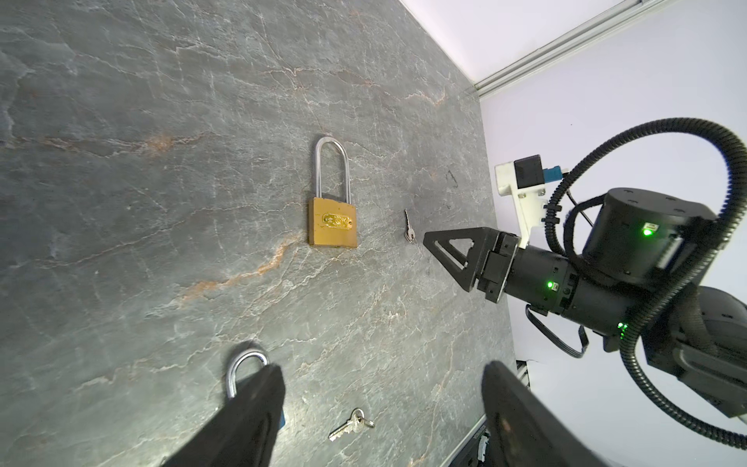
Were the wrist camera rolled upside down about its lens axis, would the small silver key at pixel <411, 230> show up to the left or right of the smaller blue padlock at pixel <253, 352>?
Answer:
left
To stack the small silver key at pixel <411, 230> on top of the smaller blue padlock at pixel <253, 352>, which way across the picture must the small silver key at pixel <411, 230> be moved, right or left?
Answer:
left
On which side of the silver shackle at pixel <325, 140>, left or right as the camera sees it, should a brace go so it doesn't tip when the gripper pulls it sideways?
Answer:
right
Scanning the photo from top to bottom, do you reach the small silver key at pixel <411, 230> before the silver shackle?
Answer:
no
